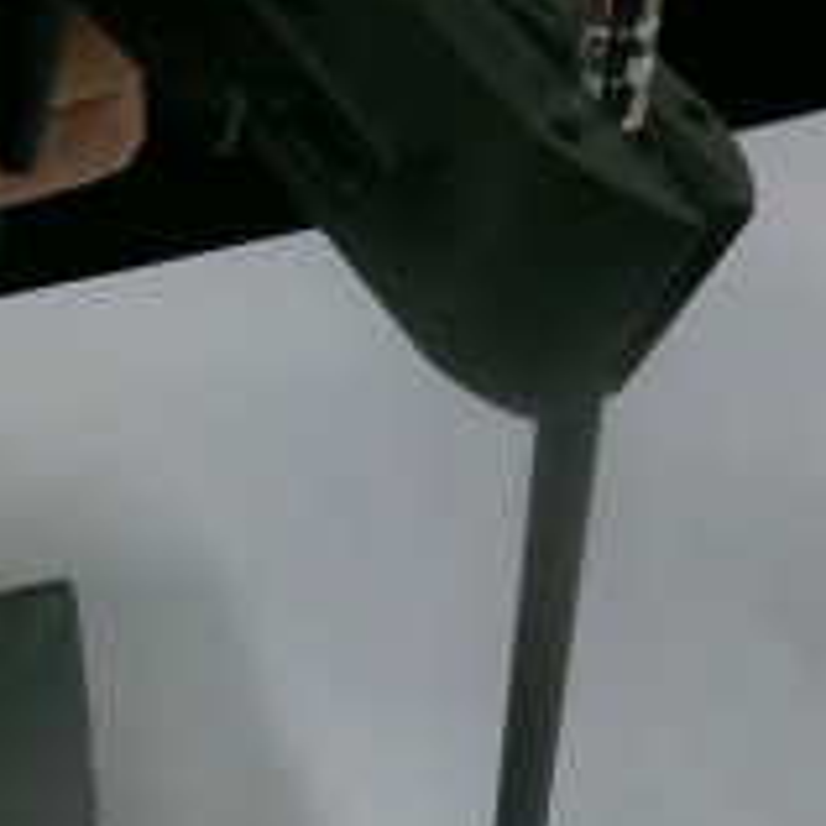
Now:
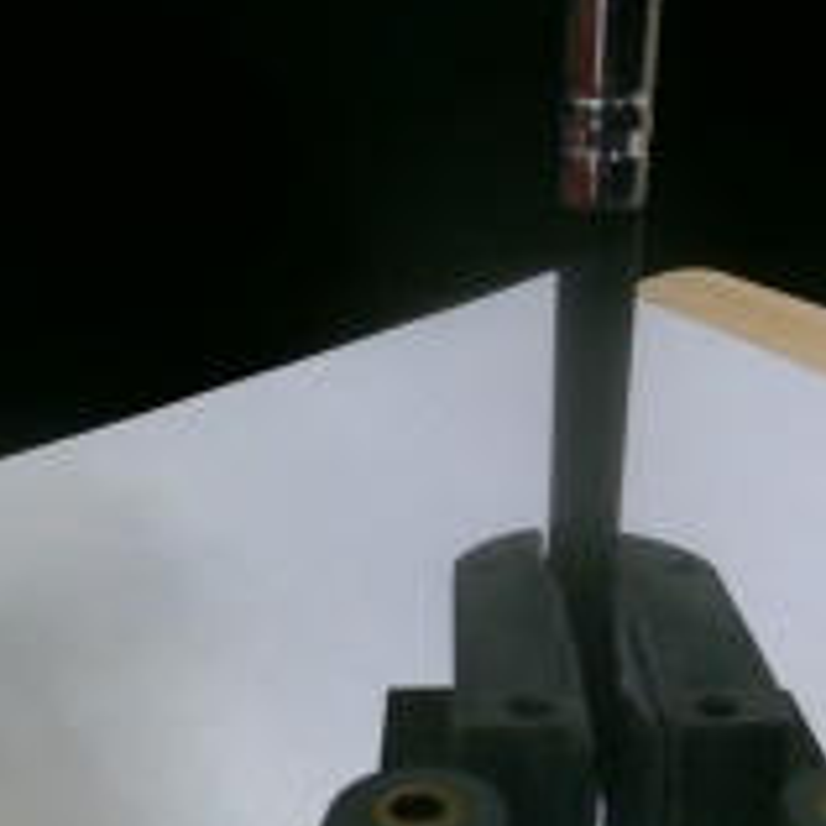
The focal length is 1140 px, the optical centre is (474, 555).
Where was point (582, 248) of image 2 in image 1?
on the gripper
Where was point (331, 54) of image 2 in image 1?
out of view
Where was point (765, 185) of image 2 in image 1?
out of view
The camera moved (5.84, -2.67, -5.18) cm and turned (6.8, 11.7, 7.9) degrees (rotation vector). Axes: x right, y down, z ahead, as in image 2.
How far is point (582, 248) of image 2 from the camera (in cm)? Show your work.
Match in image 1: it moves with the camera, so can't triangulate
Depth by eye ≈ 8.7 cm
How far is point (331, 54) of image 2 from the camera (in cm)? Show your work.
Match in image 1: out of view, so can't triangulate
Depth by eye ≈ 89.0 cm
